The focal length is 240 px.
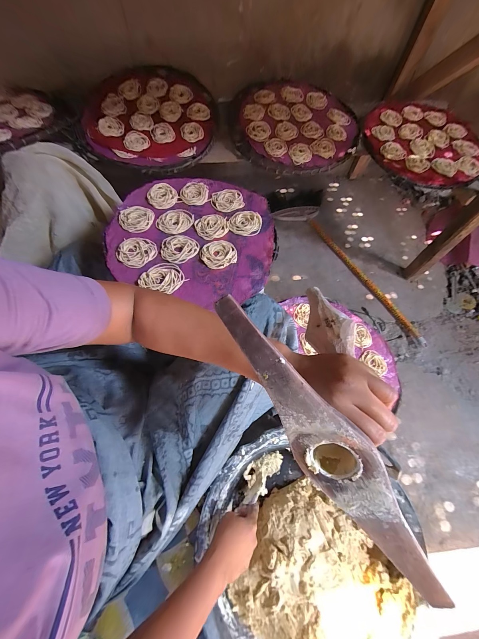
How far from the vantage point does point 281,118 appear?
748 mm

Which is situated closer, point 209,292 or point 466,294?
point 209,292

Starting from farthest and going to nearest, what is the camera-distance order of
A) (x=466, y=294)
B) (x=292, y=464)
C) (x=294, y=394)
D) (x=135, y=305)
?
(x=466, y=294) → (x=292, y=464) → (x=135, y=305) → (x=294, y=394)

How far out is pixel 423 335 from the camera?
0.86 meters

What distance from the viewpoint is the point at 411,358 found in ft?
2.67

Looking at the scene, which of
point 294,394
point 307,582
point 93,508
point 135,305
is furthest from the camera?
point 307,582

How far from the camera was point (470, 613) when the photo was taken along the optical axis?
1.750ft

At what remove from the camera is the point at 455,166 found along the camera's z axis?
70.0 centimetres

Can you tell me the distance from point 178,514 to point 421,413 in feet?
2.41

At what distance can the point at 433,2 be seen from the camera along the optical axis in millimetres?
745

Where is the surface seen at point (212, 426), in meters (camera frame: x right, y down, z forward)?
(-0.044, 0.172, 0.390)

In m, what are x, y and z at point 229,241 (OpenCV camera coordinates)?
(-0.021, -0.157, 0.490)

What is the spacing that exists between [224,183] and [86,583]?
2.124 feet

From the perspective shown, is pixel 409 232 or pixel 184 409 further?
pixel 409 232

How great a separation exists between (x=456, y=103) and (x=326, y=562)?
1.69m

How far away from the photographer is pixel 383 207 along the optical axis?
116.5 cm

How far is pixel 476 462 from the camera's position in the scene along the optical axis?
2.191 feet

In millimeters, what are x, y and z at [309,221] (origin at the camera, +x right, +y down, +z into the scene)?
(315, -440, 1084)

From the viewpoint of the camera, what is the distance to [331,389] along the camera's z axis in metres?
0.22

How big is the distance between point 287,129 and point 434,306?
2.644ft

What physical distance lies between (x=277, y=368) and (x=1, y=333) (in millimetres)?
235

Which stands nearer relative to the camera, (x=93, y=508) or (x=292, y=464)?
(x=93, y=508)

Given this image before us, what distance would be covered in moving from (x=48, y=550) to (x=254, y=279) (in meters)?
0.40
